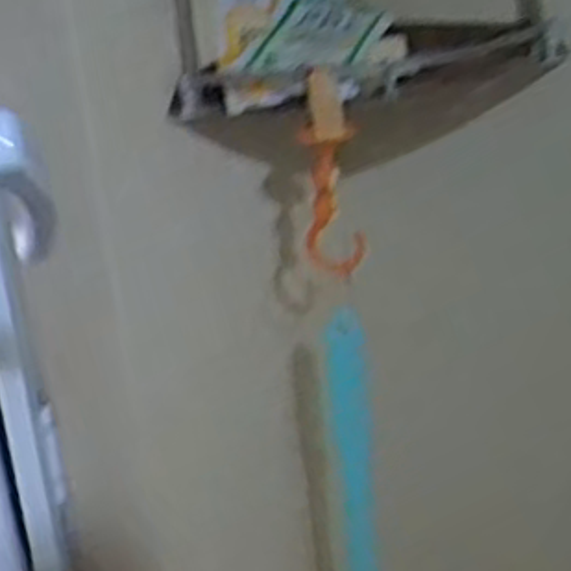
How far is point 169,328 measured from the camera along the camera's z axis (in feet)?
2.97

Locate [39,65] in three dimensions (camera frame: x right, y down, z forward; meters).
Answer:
(-0.184, -0.164, 0.806)

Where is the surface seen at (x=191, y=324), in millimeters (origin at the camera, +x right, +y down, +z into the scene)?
(-80, 33, 929)

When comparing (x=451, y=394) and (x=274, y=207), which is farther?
(x=451, y=394)

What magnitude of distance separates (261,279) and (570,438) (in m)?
0.32

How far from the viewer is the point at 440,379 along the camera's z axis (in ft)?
3.64

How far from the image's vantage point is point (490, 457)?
111.8 centimetres

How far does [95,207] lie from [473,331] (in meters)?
0.41

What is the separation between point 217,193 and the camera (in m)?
0.92

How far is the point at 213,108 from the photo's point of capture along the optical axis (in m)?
0.87

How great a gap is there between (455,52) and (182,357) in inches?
13.88

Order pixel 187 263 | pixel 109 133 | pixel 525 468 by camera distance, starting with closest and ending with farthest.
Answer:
pixel 109 133, pixel 187 263, pixel 525 468

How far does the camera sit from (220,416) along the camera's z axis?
3.246ft

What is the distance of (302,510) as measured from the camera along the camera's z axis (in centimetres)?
109.2

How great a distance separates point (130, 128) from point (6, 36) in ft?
0.38

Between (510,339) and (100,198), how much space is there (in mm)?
416

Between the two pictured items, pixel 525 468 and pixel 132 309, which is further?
pixel 525 468

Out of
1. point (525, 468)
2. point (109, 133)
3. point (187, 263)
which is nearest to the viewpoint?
point (109, 133)

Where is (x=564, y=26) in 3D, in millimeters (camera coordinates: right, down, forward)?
(225, -210, 891)

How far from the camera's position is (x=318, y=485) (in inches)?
42.98

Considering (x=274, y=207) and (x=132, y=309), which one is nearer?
(x=132, y=309)

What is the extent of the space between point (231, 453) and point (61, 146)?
0.34 metres

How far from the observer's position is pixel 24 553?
87.4cm
